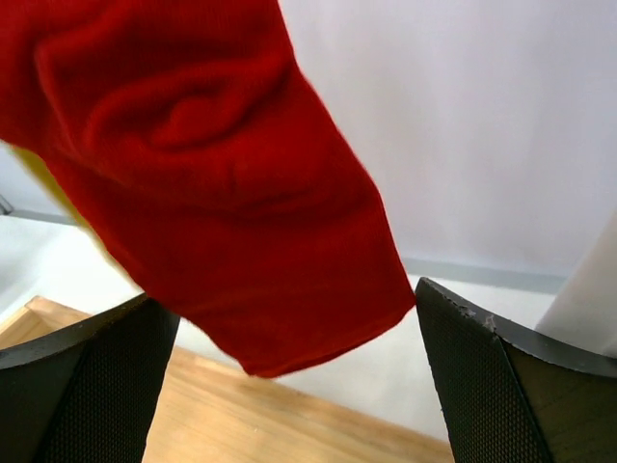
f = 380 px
The nearer to the camera, of the surface at (446, 96) and the surface at (106, 30), is the surface at (106, 30).
Measured in 3D, the distance from the surface at (106, 30) to the surface at (483, 353) is 11.1 cm.
The front-to-back separation from the surface at (483, 353) back to the surface at (614, 163) is 13.7 cm.
From the viewpoint of this photo, the surface at (561, 38) is 20.6 cm away.
The distance between the camera and the surface at (524, 103) comes out to 23.5 cm.
